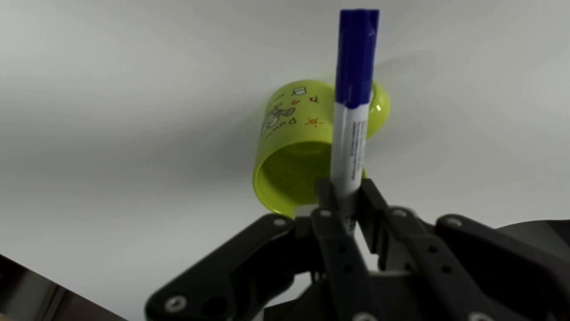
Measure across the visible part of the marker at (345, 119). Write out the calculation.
Actual span: about 1.4 cm
Edge pixels: (333, 118), (367, 122)
Span in pixels = sqrt((367 - 333)^2 + (122 - 118)^2) = 34 px
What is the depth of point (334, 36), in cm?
27.0
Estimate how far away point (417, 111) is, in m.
0.312
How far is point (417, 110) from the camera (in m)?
0.311
